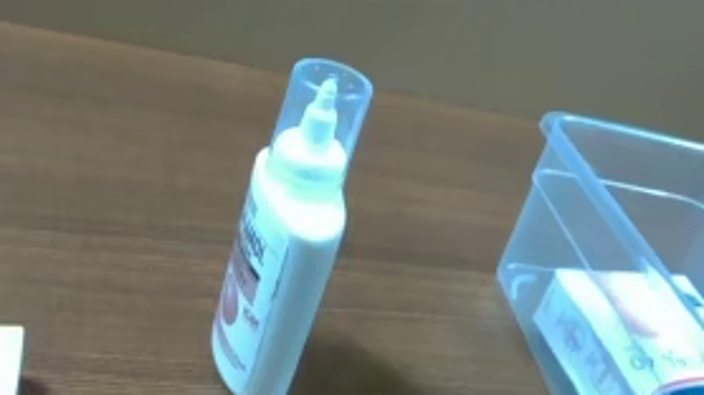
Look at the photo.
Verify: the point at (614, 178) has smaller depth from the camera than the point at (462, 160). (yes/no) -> Yes
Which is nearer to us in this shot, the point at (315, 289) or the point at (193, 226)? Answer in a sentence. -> Of the point at (315, 289) and the point at (193, 226), nearest the camera position is the point at (315, 289).
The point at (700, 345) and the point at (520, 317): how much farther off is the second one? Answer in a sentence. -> The point at (520, 317) is farther from the camera than the point at (700, 345) by 13 centimeters.
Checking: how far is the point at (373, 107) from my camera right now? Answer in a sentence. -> Relative to the camera, the point at (373, 107) sits at a depth of 62 centimeters.
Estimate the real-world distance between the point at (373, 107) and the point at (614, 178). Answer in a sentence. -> The vector from the point at (373, 107) to the point at (614, 178) has a length of 21 centimeters.
